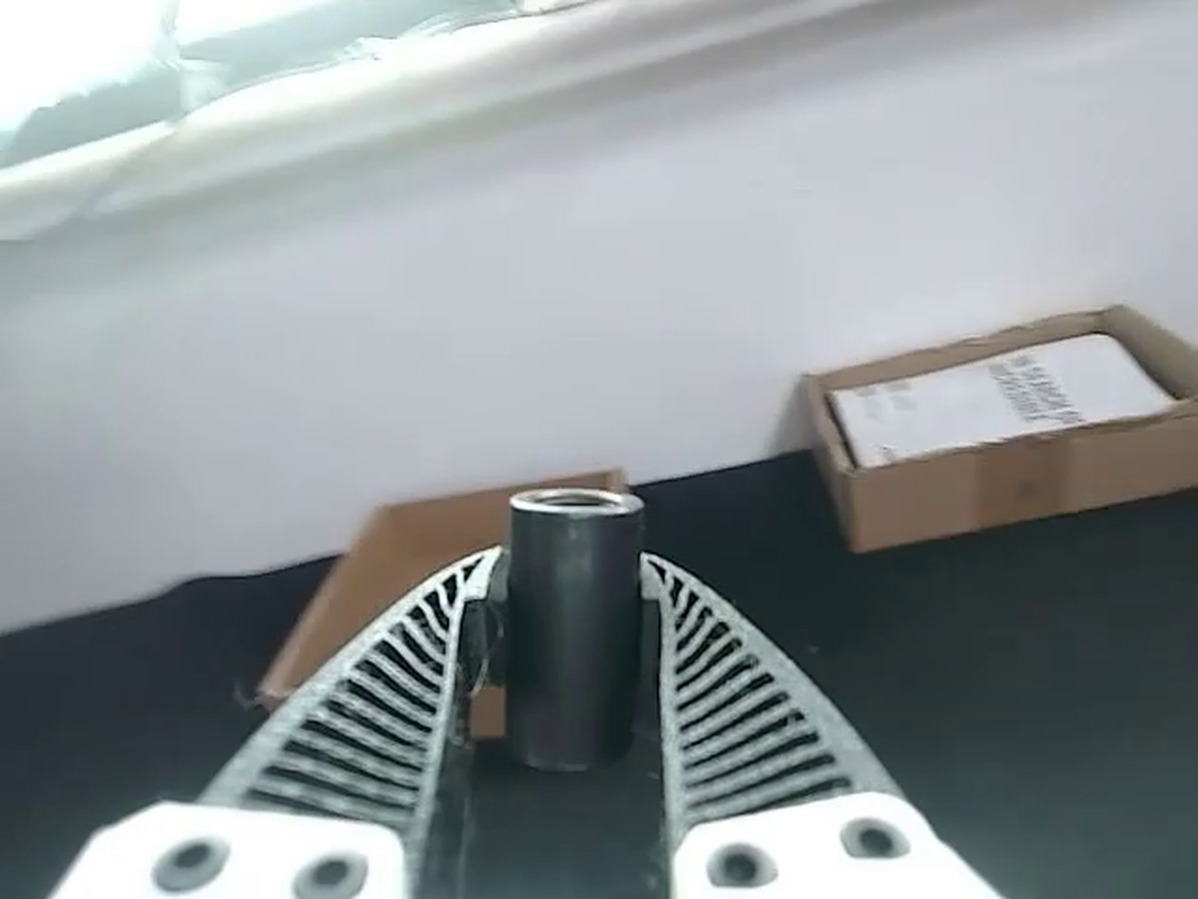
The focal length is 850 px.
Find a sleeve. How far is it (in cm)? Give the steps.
Pixel: (575, 628)
Edges: (491, 630), (642, 630)
Span in the image = 642 - 491 = 151 px
Physical span ~ 2.2 cm
Distance = focal length * physical span / span in the image = 850 * 2.2 / 151 = 12.4 cm
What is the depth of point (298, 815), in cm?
8.4
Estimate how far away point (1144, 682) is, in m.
0.33
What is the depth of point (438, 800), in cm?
8.7
